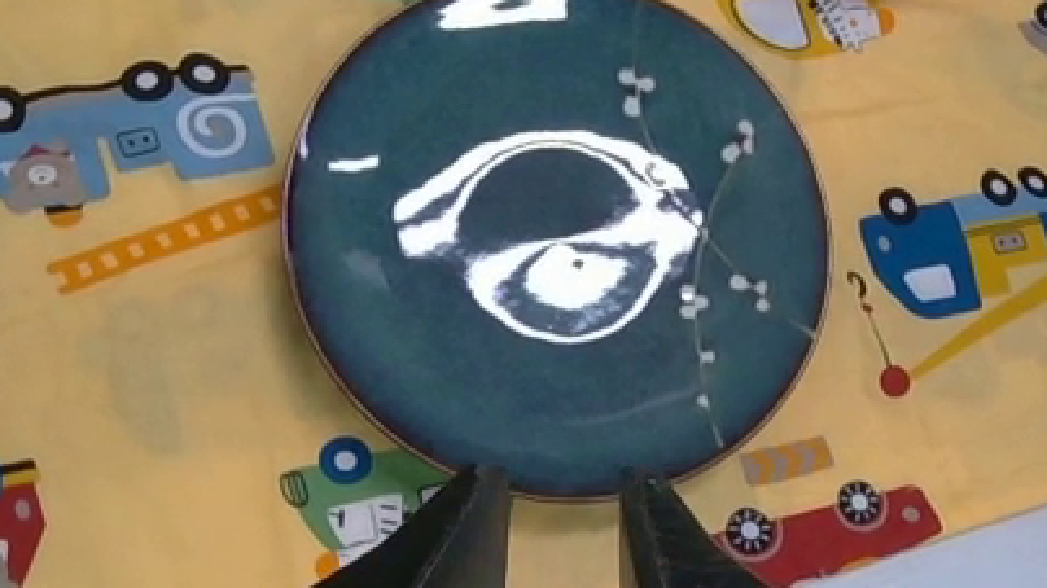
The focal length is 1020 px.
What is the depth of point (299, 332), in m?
0.39
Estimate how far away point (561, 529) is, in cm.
39.3
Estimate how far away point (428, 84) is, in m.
0.40
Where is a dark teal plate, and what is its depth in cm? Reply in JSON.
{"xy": [555, 229], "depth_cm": 41.1}
